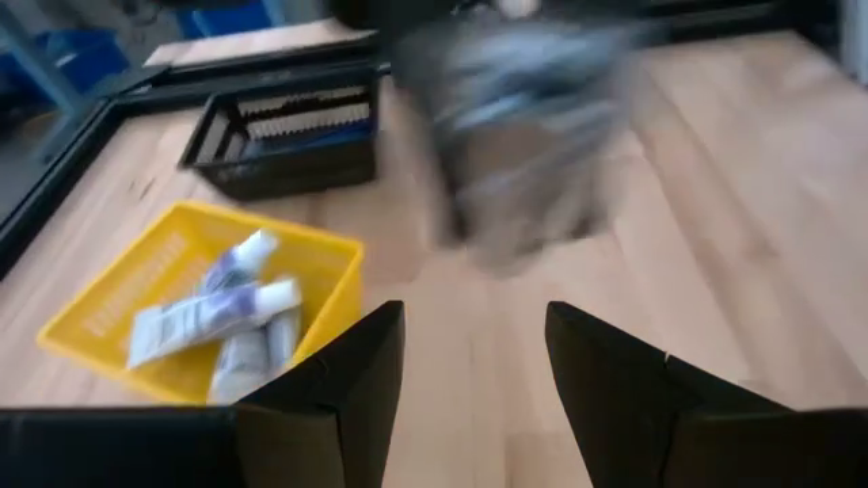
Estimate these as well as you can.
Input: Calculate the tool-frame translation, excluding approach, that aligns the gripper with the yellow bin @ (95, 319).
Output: It's 8.3 inches left and 2.8 inches down.
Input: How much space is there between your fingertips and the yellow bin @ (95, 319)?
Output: Close to 10.1 inches.
